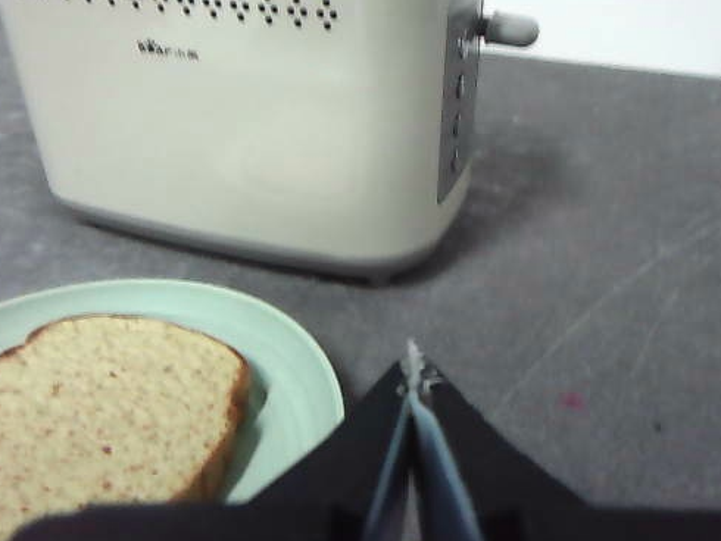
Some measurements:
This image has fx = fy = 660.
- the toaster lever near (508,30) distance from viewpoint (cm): 34.5
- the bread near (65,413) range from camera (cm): 26.4
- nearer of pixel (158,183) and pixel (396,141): pixel (396,141)
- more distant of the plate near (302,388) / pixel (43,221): pixel (43,221)
